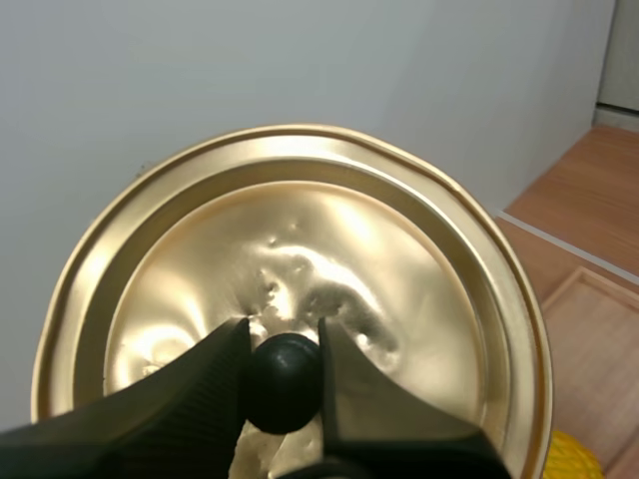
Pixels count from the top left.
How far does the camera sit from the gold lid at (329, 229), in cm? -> 14.4 cm
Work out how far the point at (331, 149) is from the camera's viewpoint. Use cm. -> 13.8 cm
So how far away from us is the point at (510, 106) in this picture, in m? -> 0.512 m
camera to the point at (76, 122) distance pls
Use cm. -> 23.5 cm
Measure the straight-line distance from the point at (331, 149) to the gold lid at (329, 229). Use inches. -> 1.1 in
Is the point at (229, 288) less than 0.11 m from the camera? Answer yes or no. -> no
